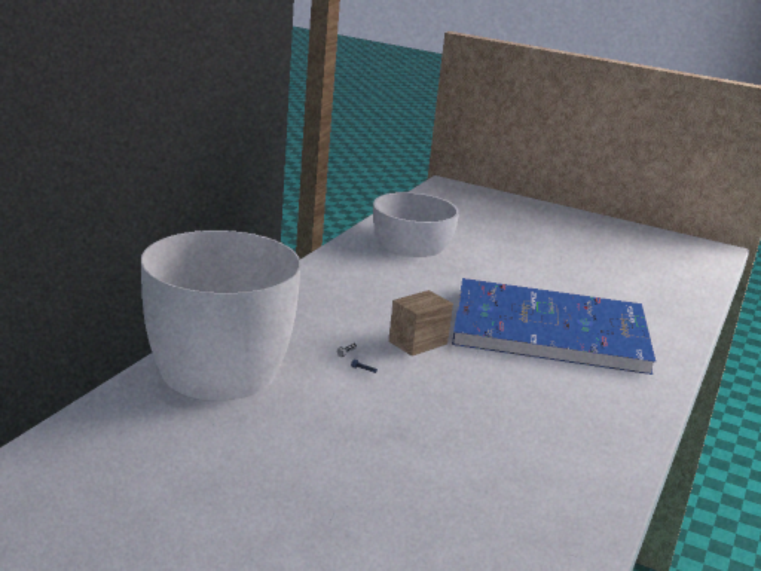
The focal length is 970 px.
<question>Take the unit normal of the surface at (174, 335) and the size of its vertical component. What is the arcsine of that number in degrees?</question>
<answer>5°.</answer>
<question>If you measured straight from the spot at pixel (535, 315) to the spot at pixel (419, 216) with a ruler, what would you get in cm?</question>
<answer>30 cm.</answer>
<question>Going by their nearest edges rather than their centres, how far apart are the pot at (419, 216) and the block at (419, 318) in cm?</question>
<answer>20 cm.</answer>
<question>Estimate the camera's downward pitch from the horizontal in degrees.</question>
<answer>24°.</answer>
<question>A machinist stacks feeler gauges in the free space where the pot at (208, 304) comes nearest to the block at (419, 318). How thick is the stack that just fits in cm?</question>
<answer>12 cm.</answer>
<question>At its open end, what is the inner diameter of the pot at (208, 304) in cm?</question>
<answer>14 cm.</answer>
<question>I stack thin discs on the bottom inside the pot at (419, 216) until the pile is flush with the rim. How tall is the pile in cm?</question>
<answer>5 cm.</answer>
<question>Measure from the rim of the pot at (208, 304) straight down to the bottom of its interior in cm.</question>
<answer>11 cm.</answer>
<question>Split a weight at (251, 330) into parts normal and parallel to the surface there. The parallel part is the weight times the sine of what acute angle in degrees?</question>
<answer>86°.</answer>
